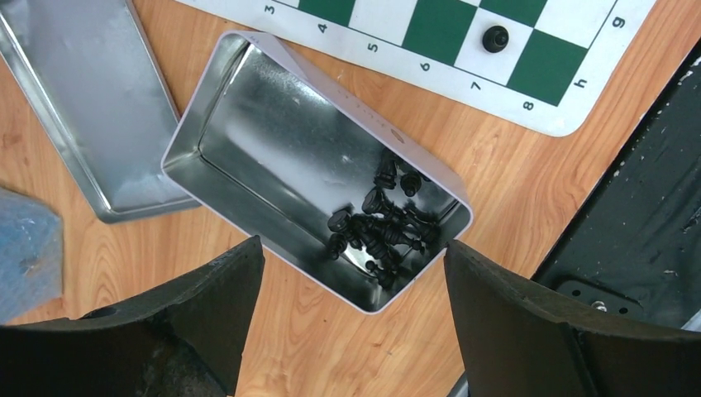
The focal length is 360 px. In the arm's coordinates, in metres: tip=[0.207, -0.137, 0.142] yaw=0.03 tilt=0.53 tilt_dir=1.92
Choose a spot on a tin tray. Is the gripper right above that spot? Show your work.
Tin tray: pixel (73, 45)
Where the gripper would land: (385, 161)
Gap right in the image ~ -0.241 m
Gap up in the image ~ 0.077 m
Image right, in the arm's axes = (cos(yaw), sin(yaw)) = (cos(0.03), sin(0.03)) = (1.000, 0.030)
Image up, in the arm's axes = (-sin(yaw), cos(yaw)) = (-0.030, 1.000)
Move = gap right * image right + gap up * image up = -0.241 * (1.000, 0.030) + 0.077 * (-0.030, 1.000) = (-0.243, 0.070) m
Target = tip + move = (0.207, -0.137) + (-0.243, 0.070) = (-0.036, -0.067) m
Distance to move = sqrt((-0.243)**2 + 0.070**2) = 0.253 m
Lined up (within 0.02 m)? 0.253 >= 0.02, so no
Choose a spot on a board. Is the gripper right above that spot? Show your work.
Board: pixel (536, 83)
Where the gripper would land: (385, 161)
Gap right in the image ~ 0.097 m
Gap up in the image ~ 0.057 m
Image right, in the arm's axes = (cos(yaw), sin(yaw)) = (cos(0.03), sin(0.03)) = (1.000, 0.030)
Image up, in the arm's axes = (-sin(yaw), cos(yaw)) = (-0.030, 1.000)
Move = gap right * image right + gap up * image up = 0.097 * (1.000, 0.030) + 0.057 * (-0.030, 1.000) = (0.095, 0.060) m
Target = tip + move = (0.207, -0.137) + (0.095, 0.060) = (0.302, -0.077) m
Distance to move = sqrt(0.095**2 + 0.060**2) = 0.112 m
Lined up (within 0.02 m)? 0.112 >= 0.02, so no
